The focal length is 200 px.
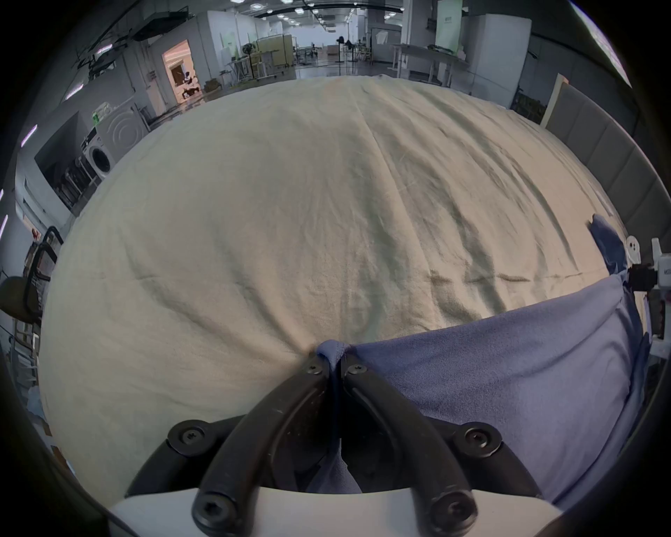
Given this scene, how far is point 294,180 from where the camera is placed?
157mm

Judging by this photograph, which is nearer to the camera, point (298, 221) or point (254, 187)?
point (298, 221)

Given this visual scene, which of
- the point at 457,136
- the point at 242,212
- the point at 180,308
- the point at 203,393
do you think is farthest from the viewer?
the point at 457,136

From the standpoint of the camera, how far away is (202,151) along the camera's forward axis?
0.213 meters

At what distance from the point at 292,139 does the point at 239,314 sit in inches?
7.92

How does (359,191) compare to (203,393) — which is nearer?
(203,393)

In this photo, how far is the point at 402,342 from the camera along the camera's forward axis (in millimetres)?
102

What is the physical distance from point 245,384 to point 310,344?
0.042 meters

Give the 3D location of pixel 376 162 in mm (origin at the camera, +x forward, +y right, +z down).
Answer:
(167, 38, -100)

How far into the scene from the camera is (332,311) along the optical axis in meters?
0.106

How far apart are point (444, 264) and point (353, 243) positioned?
6.0 cm

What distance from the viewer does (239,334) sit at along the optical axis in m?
0.099

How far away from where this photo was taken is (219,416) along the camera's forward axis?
0.255 feet

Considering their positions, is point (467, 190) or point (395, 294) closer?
point (395, 294)

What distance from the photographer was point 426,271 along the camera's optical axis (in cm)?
11.3

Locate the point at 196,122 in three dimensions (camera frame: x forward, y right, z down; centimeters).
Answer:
(31.8, -33.8, -35.7)

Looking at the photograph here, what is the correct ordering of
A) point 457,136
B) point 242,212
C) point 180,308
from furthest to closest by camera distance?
point 457,136 > point 242,212 > point 180,308

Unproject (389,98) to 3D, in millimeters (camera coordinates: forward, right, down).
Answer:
(292, 108, -342)

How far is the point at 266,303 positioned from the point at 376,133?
0.220 meters

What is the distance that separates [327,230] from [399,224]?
0.163 feet

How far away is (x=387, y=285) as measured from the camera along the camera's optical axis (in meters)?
0.111

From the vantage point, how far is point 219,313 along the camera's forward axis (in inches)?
4.13

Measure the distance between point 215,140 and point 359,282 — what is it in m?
0.308
